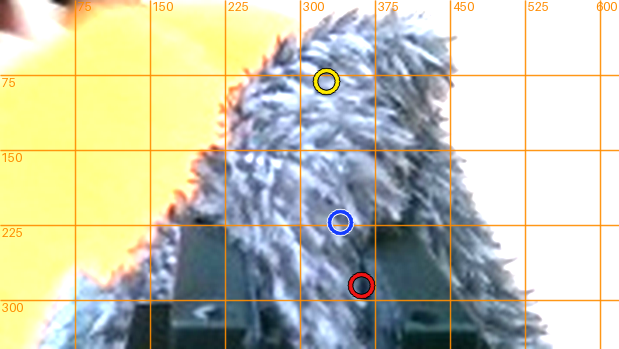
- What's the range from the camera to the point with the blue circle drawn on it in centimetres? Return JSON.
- {"estimate_cm": 8.5}
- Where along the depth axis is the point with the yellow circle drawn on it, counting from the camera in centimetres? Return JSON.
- {"estimate_cm": 9.1}
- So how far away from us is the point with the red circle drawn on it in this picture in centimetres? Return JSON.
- {"estimate_cm": 8.4}
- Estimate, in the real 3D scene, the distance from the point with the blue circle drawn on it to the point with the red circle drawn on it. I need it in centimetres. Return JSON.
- {"estimate_cm": 0.7}
